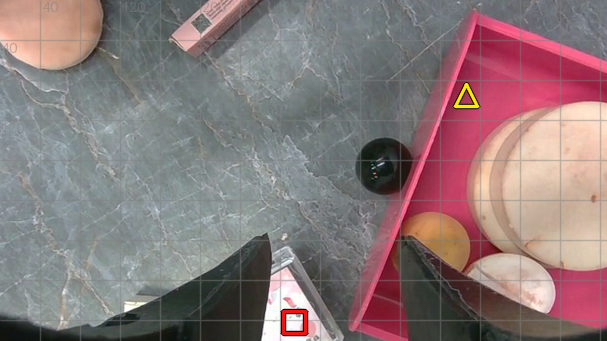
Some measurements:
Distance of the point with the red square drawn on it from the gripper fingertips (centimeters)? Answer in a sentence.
Distance from the claw tips to the point with the red square drawn on it is estimated at 8.9 cm.
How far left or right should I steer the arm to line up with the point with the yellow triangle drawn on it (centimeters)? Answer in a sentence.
Compared with the fingertips, the point with the yellow triangle drawn on it sits off to the side by 7.6 cm right.
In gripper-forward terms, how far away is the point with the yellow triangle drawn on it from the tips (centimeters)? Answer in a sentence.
To be level with the point with the yellow triangle drawn on it, the gripper must still advance 11.1 cm.
